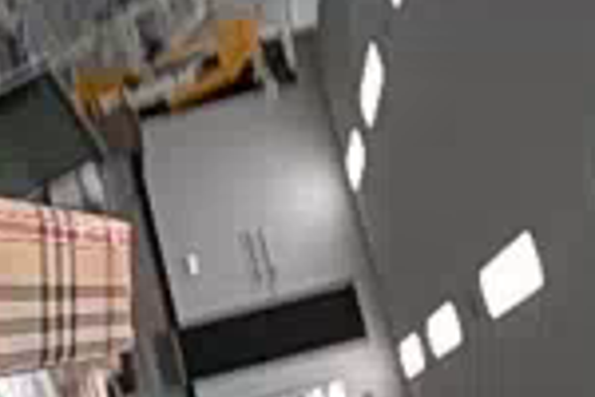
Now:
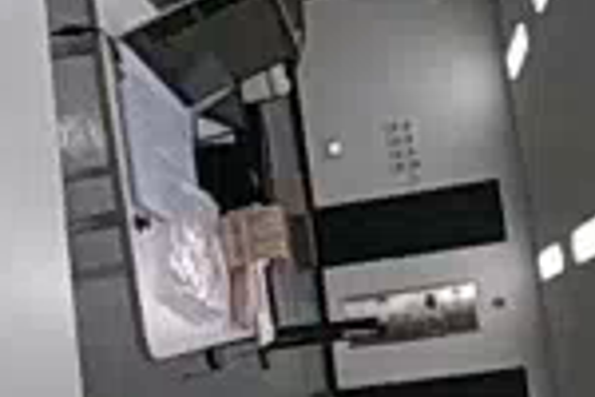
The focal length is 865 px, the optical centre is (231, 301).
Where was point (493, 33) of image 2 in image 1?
[331, 144]
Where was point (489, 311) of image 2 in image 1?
out of view
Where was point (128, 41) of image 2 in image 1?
out of view
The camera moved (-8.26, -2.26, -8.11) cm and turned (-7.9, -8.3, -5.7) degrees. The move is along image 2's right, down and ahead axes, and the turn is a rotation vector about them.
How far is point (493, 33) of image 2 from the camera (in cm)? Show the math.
In image 1: (331, 144)
Lens distortion: small
Without the rotation = (331, 144) rotated by (7.9, 8.3, 5.7) degrees = (490, 28)
Shift in y = 28 - 33 = -5 px, too small to triangulate
Depth ≈ 924.9 cm
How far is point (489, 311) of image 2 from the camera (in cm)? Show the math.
In image 1: out of view, so can't triangulate
Depth ≈ 951.1 cm
